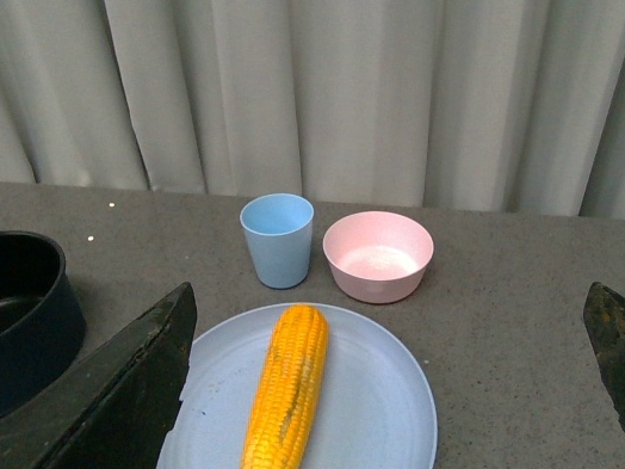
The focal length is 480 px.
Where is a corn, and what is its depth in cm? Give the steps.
Location: (286, 386)
Opposite edges: (259, 382), (319, 398)
Size in the image = sqrt((319 - 259)**2 + (398 - 382)**2) = 62 px
Real size ~ 4.8 cm
Depth = focal length * real size / size in the image = 480 * 4.8 / 62 = 37.2 cm
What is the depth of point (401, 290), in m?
0.484
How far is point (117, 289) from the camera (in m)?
0.522
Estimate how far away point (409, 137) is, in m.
0.616
